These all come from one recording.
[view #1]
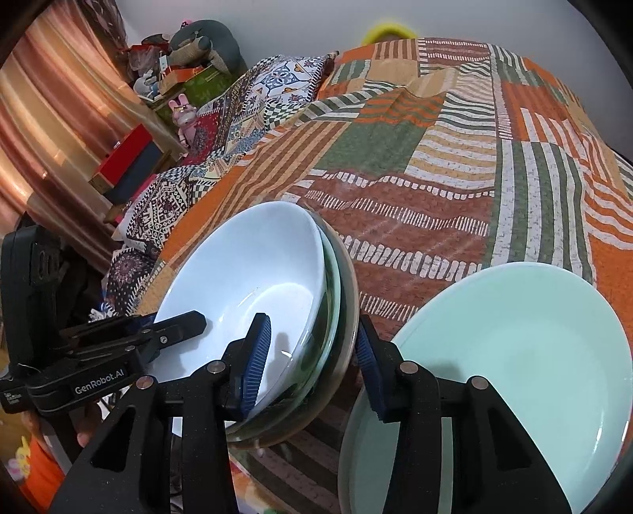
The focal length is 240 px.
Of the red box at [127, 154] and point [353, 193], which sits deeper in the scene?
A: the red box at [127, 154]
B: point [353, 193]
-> A: the red box at [127, 154]
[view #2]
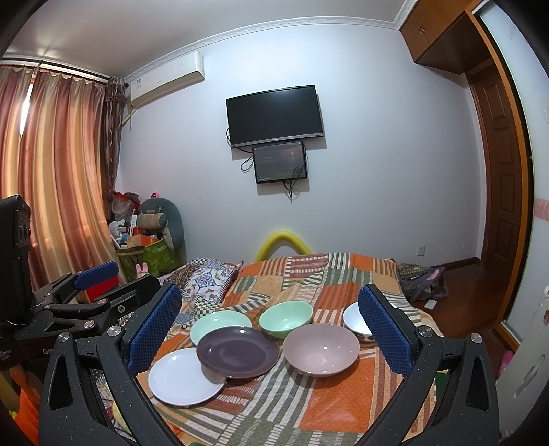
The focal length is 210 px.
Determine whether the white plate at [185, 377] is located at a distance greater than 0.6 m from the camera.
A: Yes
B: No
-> B: No
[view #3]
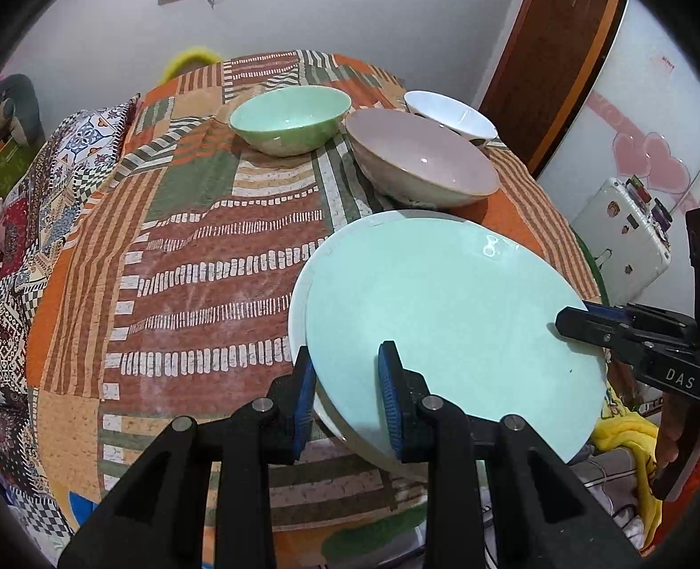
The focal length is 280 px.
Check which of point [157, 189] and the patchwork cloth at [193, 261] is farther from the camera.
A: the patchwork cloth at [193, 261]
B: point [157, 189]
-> B: point [157, 189]
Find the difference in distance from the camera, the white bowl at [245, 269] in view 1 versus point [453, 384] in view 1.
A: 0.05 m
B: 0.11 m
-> B: 0.11 m
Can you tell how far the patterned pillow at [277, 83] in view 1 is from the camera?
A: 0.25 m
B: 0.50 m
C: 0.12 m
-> B: 0.50 m
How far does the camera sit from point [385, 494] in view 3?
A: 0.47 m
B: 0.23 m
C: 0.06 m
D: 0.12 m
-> D: 0.12 m
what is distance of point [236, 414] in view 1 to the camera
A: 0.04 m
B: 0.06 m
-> B: 0.06 m
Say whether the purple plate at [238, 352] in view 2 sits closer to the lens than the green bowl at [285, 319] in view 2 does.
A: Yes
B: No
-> A: Yes
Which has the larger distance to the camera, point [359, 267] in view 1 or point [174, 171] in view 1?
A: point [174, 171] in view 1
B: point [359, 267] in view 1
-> A: point [174, 171] in view 1
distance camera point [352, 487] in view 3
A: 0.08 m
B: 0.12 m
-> B: 0.12 m
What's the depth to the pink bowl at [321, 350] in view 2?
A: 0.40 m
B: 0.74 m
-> A: 0.40 m
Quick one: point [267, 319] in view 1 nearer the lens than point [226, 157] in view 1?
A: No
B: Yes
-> B: Yes
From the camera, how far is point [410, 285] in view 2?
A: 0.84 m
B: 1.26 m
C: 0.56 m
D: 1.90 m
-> B: 1.26 m
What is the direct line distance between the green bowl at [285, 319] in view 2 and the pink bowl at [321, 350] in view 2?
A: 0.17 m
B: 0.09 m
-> A: 0.17 m
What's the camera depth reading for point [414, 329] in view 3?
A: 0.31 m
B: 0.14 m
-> B: 0.14 m
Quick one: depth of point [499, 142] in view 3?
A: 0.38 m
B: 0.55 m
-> A: 0.38 m
